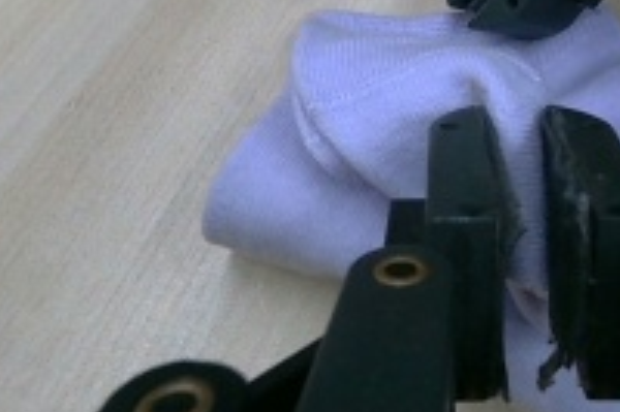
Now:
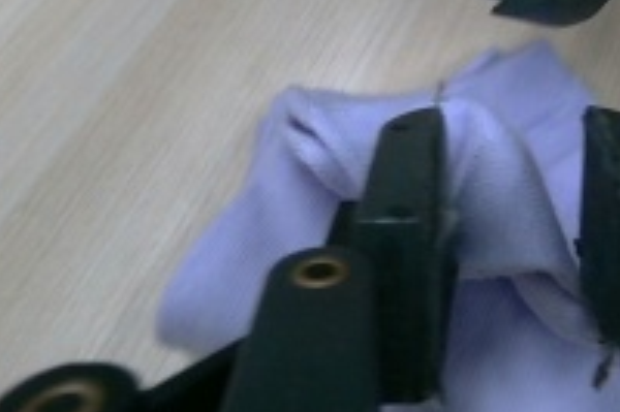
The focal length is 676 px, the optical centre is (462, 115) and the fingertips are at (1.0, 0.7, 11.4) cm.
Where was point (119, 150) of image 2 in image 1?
[168, 50]
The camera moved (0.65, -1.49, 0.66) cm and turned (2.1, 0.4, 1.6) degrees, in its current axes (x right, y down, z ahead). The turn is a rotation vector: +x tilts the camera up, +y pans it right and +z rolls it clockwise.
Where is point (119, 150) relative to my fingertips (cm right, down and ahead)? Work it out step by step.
Same point in image 1: (168, 50)
Lens distortion: small
Without the rotation = (168, 50) rotated by (-2.1, -0.4, -1.6) degrees = (162, 83)
Disparity in y = 83 - 150 = -67 px
Pixels from centre = 83 - 115 = -32 px
Depth = (focal length · move down - pixels from centre · move ahead) / disparity = (676 · (-1.49) - (-32) · 0.66) / (-67) = (-1007.24 - (-21.12)) / (-67) = -986.12 / (-67) = 14.7 cm
Right of the camera = (x - centre x) · depth / focal length = (119 - 462) · 14.7 / 676 = -7.5 cm
Down from the camera = (y - centre y) · depth / focal length = (150 - 115) · 14.7 / 676 = 0.8 cm
Offset = (right, down, depth) - fingertips = (-7.5, 0.8, 14.7) - (1.0, 0.7, 11.4) = (-8.5, 0.1, 3.3) cm
Between the fingers? no
